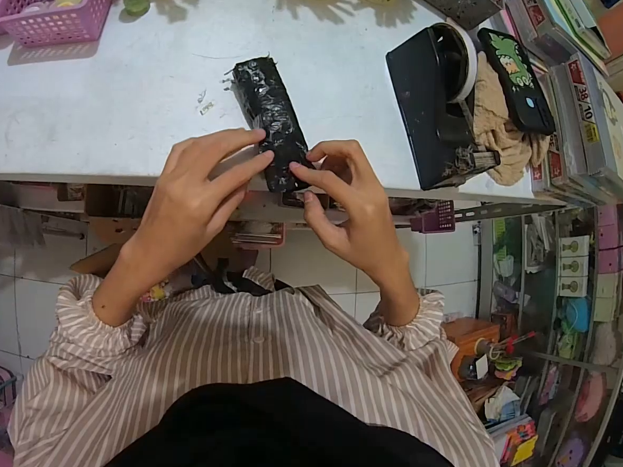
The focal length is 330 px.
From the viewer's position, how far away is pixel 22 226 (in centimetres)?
59.0

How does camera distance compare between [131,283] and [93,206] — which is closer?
[131,283]

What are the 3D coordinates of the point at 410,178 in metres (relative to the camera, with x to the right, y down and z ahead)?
(0.104, -0.054, 0.324)

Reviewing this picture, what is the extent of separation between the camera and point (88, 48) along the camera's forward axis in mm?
230

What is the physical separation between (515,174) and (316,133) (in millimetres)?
276

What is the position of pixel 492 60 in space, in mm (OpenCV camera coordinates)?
(254, -215, 342)

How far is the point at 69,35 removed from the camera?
20.7cm

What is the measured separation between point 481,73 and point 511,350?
49.38 inches

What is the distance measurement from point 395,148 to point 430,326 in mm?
207

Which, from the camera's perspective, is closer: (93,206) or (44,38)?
(44,38)

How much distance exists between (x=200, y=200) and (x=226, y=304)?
8.97 inches

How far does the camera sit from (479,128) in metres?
0.335

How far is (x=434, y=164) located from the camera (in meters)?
0.303

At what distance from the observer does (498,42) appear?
1.134 ft

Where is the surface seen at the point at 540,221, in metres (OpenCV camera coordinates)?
(1.114, -0.018, 1.287)

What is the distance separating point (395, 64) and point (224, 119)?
196 mm

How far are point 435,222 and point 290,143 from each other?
2.349 feet

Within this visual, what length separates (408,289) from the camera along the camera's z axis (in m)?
0.335

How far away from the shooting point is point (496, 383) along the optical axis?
1.225m

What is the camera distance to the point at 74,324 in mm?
260
